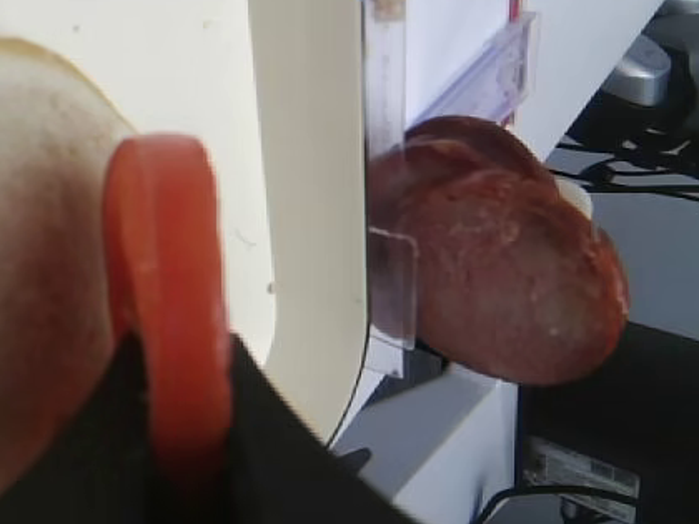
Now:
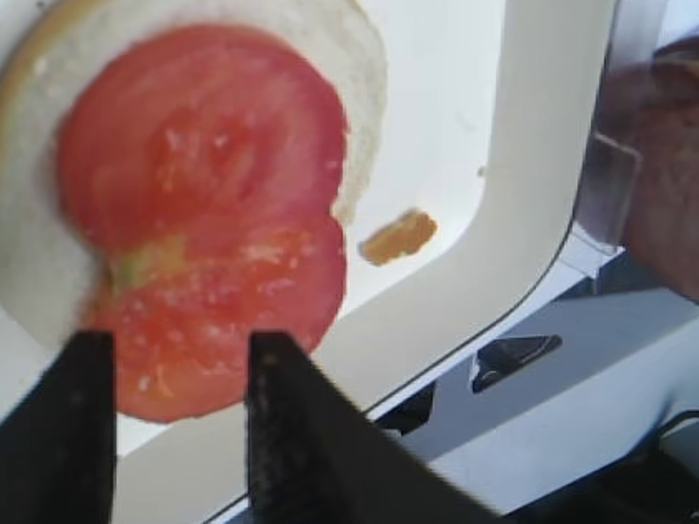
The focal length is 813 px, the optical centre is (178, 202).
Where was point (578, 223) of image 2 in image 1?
[374, 324]
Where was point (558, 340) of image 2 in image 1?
[367, 451]
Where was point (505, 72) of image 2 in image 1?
[274, 179]
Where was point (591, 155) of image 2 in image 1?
[371, 251]
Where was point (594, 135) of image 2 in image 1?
[370, 229]
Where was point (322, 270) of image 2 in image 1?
hidden
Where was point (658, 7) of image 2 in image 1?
[399, 92]
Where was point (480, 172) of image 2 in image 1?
[269, 288]
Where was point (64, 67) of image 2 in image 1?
out of view
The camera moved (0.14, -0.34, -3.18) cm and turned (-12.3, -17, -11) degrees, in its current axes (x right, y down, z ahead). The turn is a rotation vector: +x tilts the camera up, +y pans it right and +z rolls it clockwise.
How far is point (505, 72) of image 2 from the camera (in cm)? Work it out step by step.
In image 1: (274, 179)
Lens distortion: small
With the camera's turn undone = (274, 179) rotated by (12.3, 17, 11) degrees = (563, 37)
Parallax in x = 563 - 505 = 58 px
Pixels from centre = 563 - 178 = 385 px
Depth = (focal length · move right - pixels from centre · move ahead) / parallax = (813 · 0.14 - 385 · (-3.18)) / 58 = (113.82 - (-1224.3)) / 58 = 1338.12 / 58 = 23.1 cm
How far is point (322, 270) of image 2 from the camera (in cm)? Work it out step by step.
In image 1: hidden, so can't triangulate
Depth ≈ 17.5 cm
